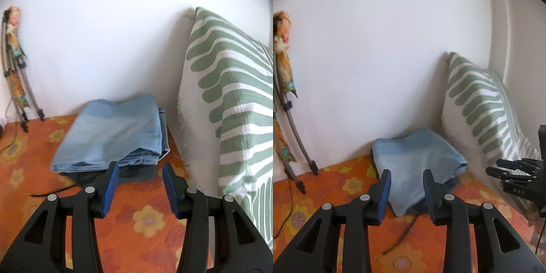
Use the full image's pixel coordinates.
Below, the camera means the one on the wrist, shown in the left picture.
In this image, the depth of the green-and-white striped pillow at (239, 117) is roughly 0.191 m.
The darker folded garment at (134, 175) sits 0.261 m from the camera.
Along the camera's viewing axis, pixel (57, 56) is 0.299 m out.
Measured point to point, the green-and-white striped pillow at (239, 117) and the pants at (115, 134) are 0.272 m apart.
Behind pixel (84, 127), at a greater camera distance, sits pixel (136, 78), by 0.074 m.
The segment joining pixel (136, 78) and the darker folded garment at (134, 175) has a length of 0.304 m.
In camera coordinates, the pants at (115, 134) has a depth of 0.297 m.
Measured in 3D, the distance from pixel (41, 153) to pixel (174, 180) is 0.397 m.
